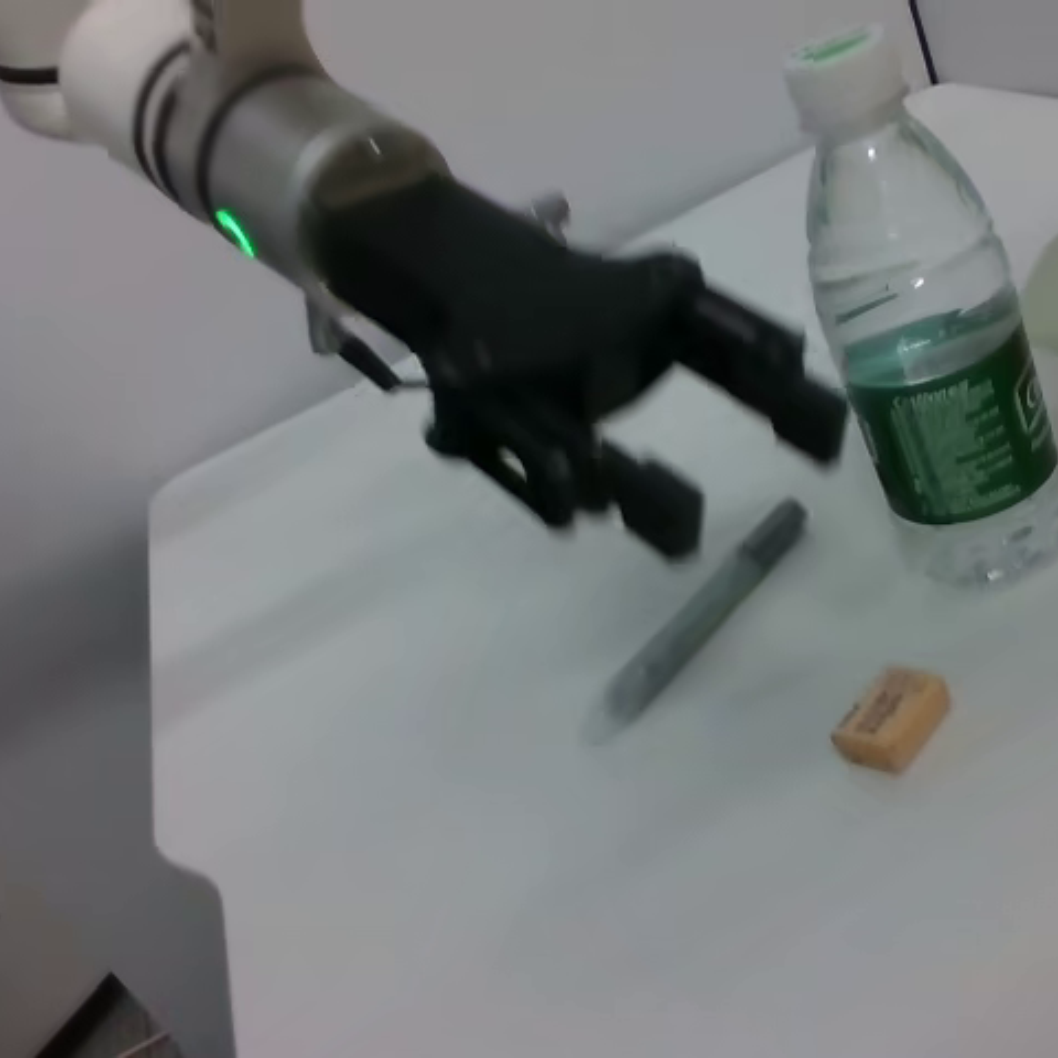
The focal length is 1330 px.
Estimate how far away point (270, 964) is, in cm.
43.0
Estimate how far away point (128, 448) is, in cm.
84.4
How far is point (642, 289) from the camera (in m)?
0.360
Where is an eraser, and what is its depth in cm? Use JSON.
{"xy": [891, 719], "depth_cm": 39.7}
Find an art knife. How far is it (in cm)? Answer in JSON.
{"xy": [699, 620], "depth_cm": 48.2}
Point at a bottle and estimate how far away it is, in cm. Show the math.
Position in the image: (926, 375)
Edges: (827, 338), (1009, 278)
Apparent span = √((1009 − 827)² + (338 − 278)²) = 192 px
True span ≈ 5.7 cm
Distance = focal length × true span ÷ apparent span = 1330 × 5.7 ÷ 192 = 39.5 cm
